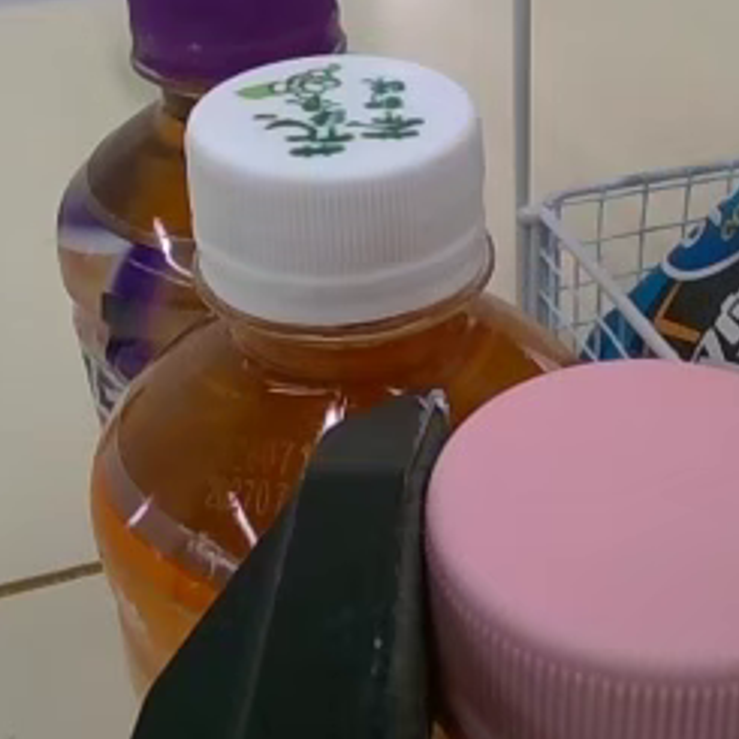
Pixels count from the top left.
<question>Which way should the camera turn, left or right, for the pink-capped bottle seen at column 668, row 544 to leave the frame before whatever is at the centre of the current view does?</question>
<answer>Left</answer>
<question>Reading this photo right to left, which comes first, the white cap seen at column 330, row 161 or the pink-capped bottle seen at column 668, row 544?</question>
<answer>The pink-capped bottle</answer>
